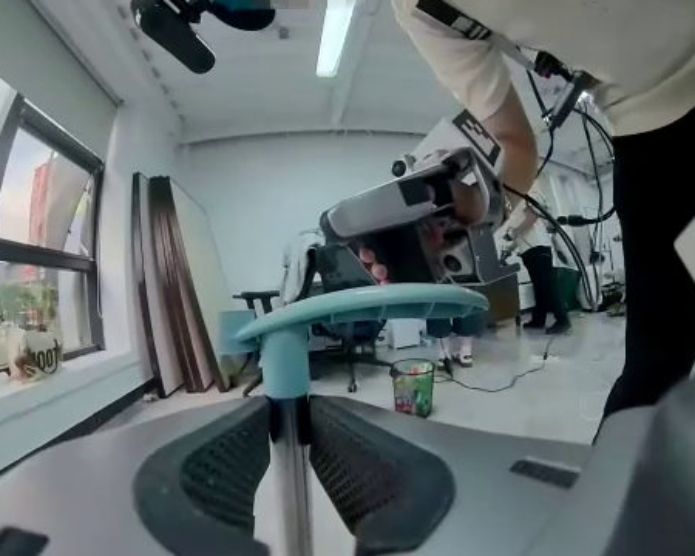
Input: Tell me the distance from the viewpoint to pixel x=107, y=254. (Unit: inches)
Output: 48.6 in
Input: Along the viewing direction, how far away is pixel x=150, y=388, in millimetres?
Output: 1293 mm
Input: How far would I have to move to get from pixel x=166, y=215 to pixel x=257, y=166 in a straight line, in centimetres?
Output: 151.8 cm
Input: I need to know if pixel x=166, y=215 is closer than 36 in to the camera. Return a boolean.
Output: false
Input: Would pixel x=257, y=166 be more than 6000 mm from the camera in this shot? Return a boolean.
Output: false
